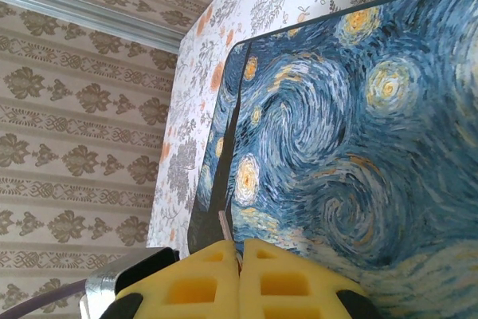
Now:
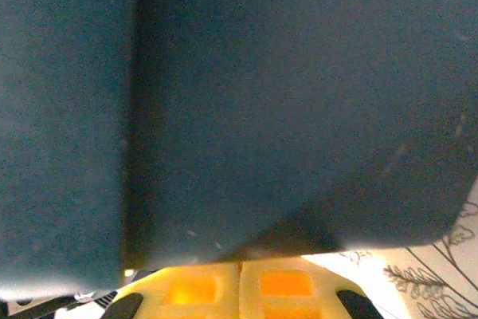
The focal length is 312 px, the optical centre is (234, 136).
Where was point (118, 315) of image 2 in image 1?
on the gripper
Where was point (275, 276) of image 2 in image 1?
moved
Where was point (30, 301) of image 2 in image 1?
out of view
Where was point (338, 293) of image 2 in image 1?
on the gripper
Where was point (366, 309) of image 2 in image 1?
on the gripper
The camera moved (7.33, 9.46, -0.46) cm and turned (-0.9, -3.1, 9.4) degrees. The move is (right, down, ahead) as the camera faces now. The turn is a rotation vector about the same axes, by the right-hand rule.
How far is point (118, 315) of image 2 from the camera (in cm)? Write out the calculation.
Match in image 1: it moves with the camera, so can't triangulate
Estimated depth ~ 5.6 cm
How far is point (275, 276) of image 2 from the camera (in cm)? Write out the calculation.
Match in image 1: it moved, so can't triangulate
Estimated depth ~ 7.2 cm
